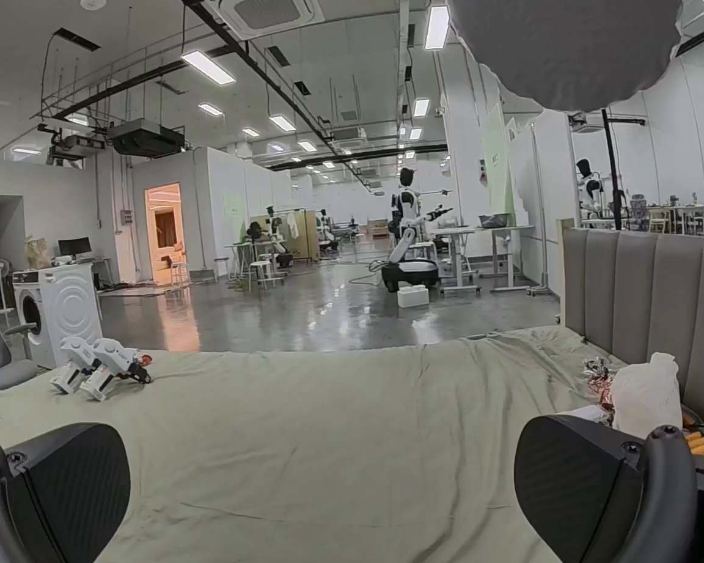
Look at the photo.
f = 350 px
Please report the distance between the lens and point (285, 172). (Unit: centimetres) Approx. 769.1 cm.
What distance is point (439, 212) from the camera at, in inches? Approx. 161.5 in.
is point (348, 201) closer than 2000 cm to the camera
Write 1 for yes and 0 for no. 1
